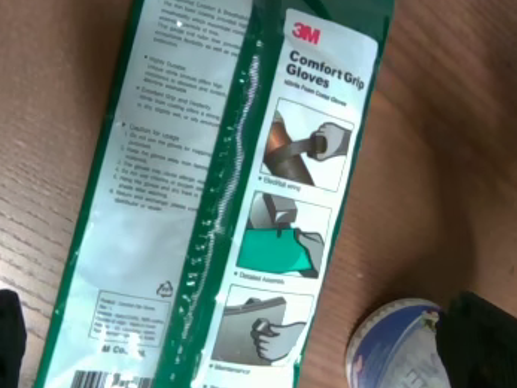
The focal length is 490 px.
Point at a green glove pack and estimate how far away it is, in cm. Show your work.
Location: (262, 9)
Endpoints: (97, 144), (341, 207)
Size in the image = √((341 - 97)² + (207 - 144)²) = 252 px
Real size ≈ 13.2 cm
Distance = focal length · real size / size in the image = 490 · 13.2 / 252 = 25.7 cm
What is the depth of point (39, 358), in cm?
23.0
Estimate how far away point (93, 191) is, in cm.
22.7
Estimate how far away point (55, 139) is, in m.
0.229
